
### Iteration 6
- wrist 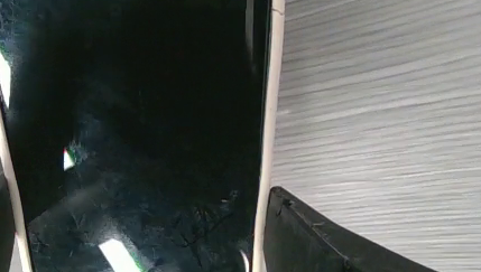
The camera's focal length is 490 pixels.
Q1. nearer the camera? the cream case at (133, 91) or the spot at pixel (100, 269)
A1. the cream case at (133, 91)


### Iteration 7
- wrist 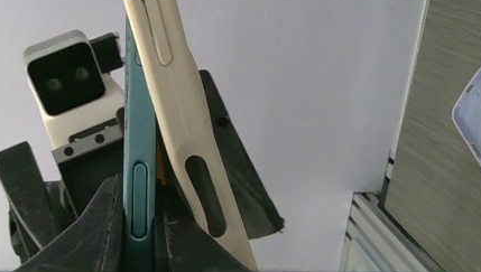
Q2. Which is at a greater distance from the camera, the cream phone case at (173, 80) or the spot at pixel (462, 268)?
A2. the spot at pixel (462, 268)

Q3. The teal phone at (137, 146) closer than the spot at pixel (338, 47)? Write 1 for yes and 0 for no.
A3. 1

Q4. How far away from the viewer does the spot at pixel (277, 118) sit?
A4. approx. 28.5 inches


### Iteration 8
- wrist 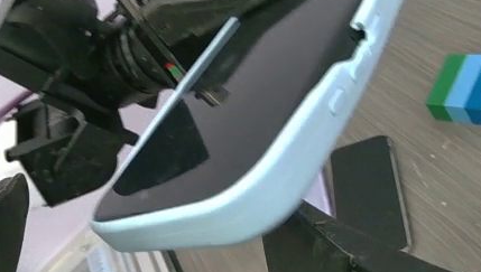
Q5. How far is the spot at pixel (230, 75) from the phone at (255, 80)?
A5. approx. 0.8 inches

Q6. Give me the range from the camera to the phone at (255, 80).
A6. approx. 5.4 inches


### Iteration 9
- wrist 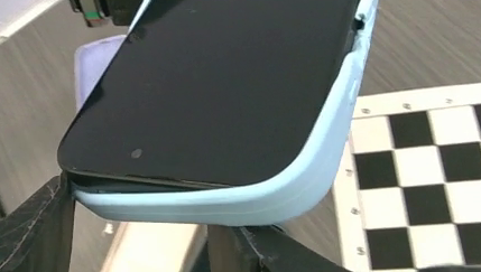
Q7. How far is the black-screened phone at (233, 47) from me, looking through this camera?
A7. approx. 5.4 inches


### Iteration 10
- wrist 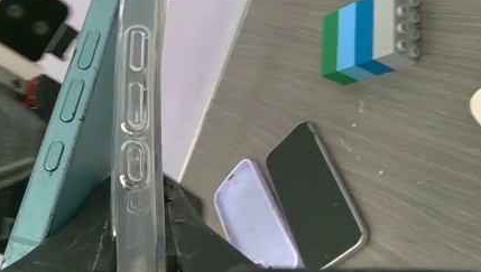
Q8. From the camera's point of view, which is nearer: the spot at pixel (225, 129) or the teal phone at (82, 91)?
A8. the teal phone at (82, 91)

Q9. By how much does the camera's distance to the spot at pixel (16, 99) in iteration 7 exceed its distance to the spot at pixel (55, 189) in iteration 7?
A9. approx. 14.0 inches

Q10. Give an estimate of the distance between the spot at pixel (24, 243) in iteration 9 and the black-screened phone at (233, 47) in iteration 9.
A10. approx. 3.1 inches

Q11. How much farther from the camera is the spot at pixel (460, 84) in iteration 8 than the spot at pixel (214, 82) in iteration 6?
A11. 16.0 inches

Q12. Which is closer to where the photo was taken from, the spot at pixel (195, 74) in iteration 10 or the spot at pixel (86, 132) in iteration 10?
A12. the spot at pixel (86, 132) in iteration 10

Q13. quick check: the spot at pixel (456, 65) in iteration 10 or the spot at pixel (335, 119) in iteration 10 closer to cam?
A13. the spot at pixel (456, 65) in iteration 10

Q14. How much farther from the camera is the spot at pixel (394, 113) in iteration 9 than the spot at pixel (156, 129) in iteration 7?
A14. 15.6 inches

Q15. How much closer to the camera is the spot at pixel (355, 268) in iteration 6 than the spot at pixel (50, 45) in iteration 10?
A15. 7.4 inches

